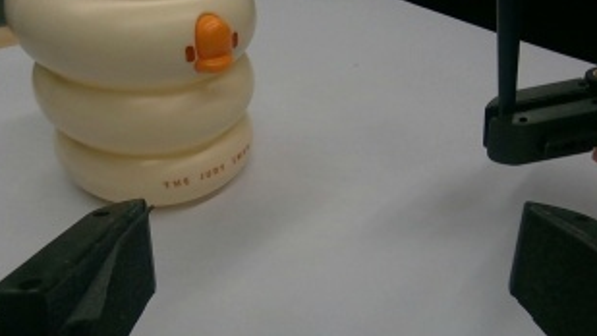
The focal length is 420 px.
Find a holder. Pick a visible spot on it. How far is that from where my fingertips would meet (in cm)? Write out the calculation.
Where the fingertips would meet: pixel (330, 225), depth ≈ 11.2 cm
Holder: pixel (143, 85), depth ≈ 16.2 cm
Ahead = object depth - fingertip depth = 16.2 - 11.2 = 5.0 cm
Right of the fingertips ≈ -6.7 cm
Down from the fingertips ≈ -5.1 cm
Straight-line distance = sqrt(ahead^2 + right^2 + down^2) = sqrt(5.0^2 + (-6.7)^2 + (-5.1)^2) = 9.8 cm
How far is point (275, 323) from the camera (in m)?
0.17
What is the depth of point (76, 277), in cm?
6.6
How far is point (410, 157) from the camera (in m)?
0.27
